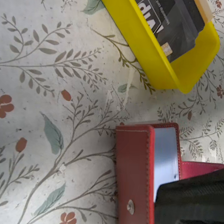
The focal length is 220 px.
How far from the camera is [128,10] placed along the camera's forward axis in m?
0.184

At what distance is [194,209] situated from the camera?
4.29 inches

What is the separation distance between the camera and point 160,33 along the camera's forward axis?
20.8 centimetres

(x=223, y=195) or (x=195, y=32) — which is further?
(x=195, y=32)

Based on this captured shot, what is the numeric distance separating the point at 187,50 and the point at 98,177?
138mm

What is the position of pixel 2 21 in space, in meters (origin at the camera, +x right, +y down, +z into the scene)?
(-0.076, -0.059, 0.163)

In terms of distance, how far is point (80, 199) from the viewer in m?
0.181

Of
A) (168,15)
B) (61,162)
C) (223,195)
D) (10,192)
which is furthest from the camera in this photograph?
(168,15)

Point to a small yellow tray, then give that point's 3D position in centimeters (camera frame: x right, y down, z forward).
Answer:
(141, 34), at (2.6, -6.2, 19.1)

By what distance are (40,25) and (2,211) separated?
0.422ft

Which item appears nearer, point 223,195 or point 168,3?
point 223,195

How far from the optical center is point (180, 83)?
206 mm

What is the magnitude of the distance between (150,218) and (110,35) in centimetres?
15.4

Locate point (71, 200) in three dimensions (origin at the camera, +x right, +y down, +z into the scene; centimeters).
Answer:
(-3.1, 6.7, 17.7)

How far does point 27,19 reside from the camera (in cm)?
17.3

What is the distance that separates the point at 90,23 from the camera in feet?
0.659

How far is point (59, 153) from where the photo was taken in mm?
175

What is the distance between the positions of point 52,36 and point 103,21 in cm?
5.2
